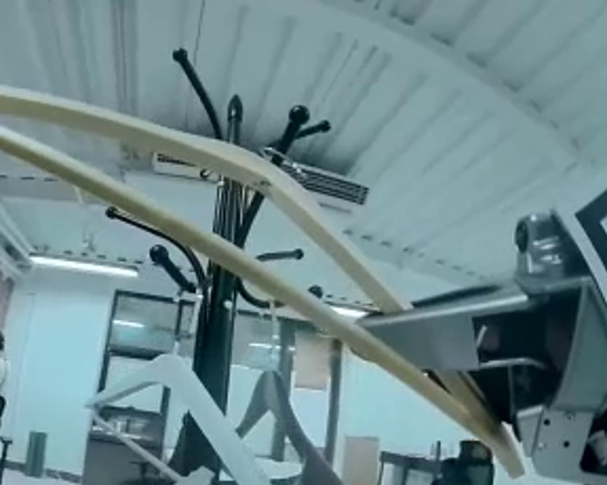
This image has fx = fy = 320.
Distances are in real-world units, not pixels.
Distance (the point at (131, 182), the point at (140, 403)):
3.64 m
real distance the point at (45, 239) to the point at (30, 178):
1.46 m
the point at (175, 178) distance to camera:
2.51 m
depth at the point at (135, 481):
2.20 m
